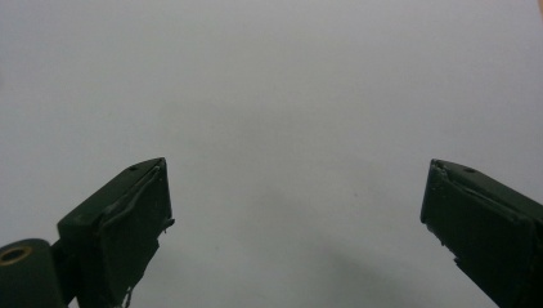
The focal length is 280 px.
Checking: how far is the surface at 95,106 from my camera right now, in cm? Roughly is fine. Digits only. 17
Distance of the surface at 398,74 relative to the surface at 134,128, in cm? Roughly is fine. Digits only. 18
how far between the surface at 117,202 and the surface at 12,126
Report lengths in cm. Roughly is fine. Digits only. 16
Looking at this photo, what's the depth of the surface at 92,182, in cm? Roughly is fine. Digits only. 14
What's the z-distance of the surface at 117,202 from the camera, in cm? Roughly is fine. Digits only. 7
Quick one: how much further out is the surface at 398,74 than the surface at 134,128, in cm? Roughly is fine. Digits only. 3
The surface at 12,126 — depth, in cm? Roughly is fine. Digits only. 17
